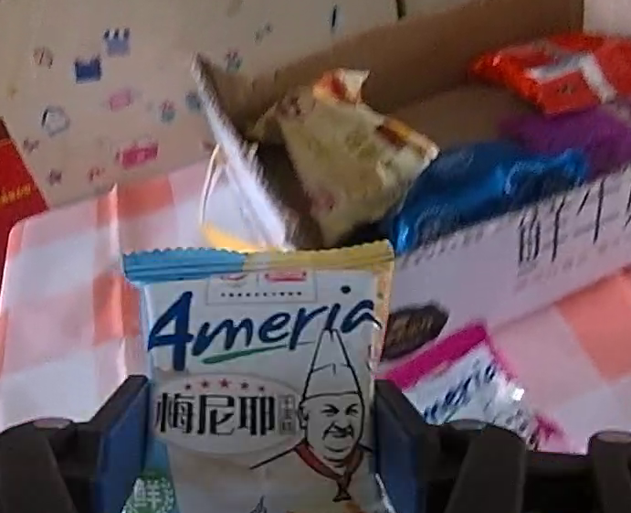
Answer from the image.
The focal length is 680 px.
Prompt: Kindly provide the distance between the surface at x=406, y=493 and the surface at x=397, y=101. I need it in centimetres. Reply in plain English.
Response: The 3D distance between the surface at x=406, y=493 and the surface at x=397, y=101 comes to 34.9 cm.

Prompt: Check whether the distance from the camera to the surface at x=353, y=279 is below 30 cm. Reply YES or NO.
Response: YES.

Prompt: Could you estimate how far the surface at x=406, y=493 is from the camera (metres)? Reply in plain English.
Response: In this image, the depth of the surface at x=406, y=493 is roughly 0.109 m.

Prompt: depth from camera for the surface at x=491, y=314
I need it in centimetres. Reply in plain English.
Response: The estimated depth of the surface at x=491, y=314 from the camera is 28.5 cm.

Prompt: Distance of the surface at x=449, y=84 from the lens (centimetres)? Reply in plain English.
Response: The estimated depth of the surface at x=449, y=84 from the camera is 43.4 cm.

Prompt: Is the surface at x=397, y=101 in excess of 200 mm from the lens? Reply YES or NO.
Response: YES.

